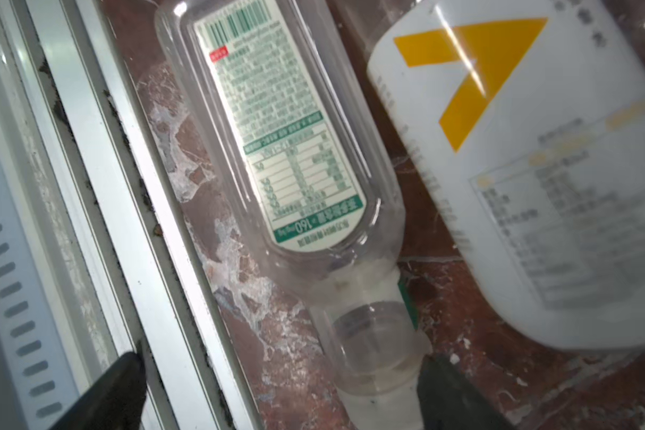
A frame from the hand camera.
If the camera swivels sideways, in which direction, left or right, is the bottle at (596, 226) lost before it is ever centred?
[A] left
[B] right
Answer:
[A]
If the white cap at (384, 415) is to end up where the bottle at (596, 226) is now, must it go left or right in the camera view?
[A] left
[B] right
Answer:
[B]
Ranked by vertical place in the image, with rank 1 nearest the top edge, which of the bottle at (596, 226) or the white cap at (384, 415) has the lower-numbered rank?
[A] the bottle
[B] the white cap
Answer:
[A]
